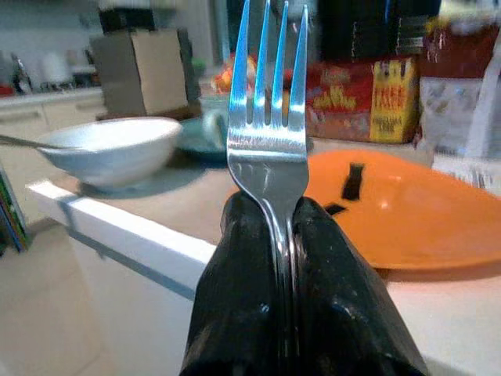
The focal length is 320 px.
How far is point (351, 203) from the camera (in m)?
0.29
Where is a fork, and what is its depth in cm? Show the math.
Location: (267, 153)
Endpoints: (240, 187), (305, 187)
Apparent span = 305 - 240 = 65 px
True span ≈ 2.1 cm
Distance from the camera = focal length * true span / apparent span = 320 * 2.1 / 65 = 10.3 cm
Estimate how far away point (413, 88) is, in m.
0.43
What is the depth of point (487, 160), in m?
0.39
